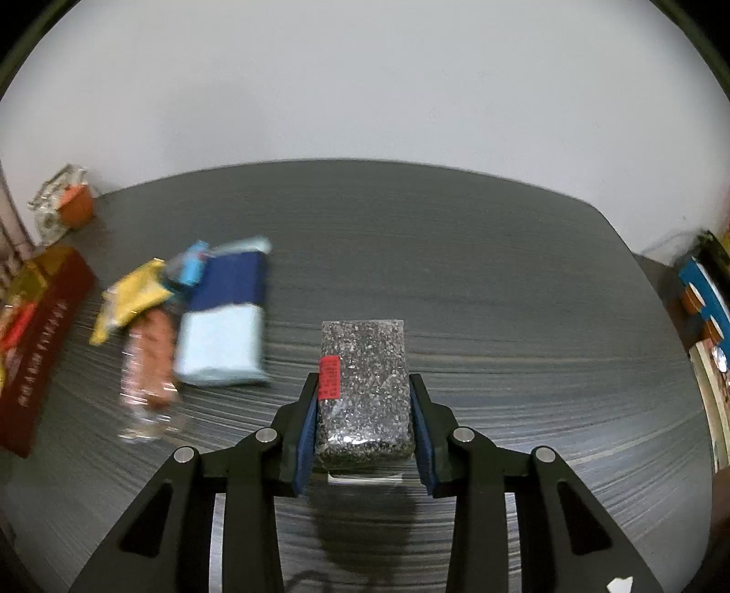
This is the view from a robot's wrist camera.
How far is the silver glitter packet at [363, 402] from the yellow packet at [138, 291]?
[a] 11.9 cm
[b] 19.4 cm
b
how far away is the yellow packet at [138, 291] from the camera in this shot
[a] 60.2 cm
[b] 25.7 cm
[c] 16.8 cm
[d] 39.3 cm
c
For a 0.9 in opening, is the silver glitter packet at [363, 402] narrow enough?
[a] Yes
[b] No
b
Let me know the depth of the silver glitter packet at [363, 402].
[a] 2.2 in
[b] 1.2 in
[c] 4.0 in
c
